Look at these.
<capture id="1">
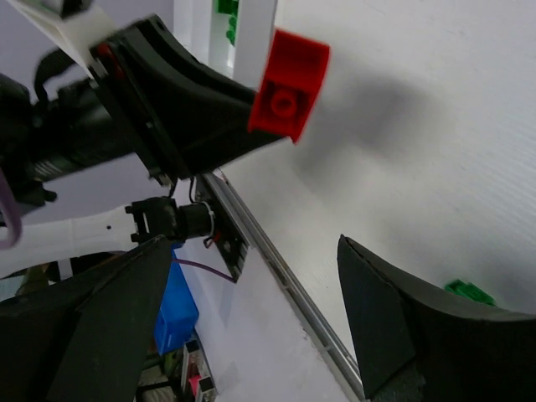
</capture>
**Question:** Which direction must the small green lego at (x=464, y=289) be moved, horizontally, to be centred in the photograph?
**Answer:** left

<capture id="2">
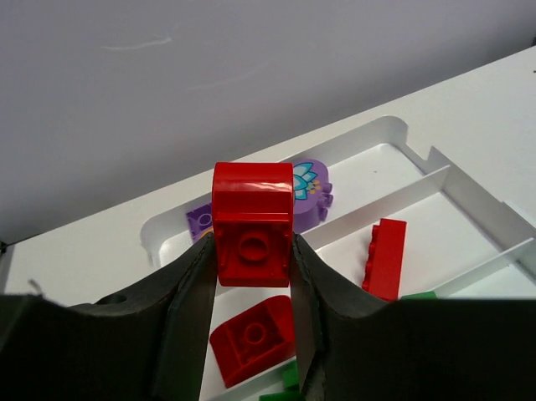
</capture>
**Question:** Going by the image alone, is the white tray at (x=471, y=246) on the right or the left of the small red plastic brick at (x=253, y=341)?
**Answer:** right

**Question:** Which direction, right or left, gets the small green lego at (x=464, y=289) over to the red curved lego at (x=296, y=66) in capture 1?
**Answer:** left

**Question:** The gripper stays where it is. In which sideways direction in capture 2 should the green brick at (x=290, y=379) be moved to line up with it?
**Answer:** left

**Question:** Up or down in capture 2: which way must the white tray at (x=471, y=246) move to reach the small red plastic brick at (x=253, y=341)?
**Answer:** down

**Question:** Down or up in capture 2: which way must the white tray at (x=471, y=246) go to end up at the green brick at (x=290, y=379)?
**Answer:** down

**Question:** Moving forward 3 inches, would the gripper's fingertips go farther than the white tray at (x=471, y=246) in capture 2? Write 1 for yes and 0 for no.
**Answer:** 1

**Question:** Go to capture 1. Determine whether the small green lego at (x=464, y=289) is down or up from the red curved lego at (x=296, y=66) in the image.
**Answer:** down

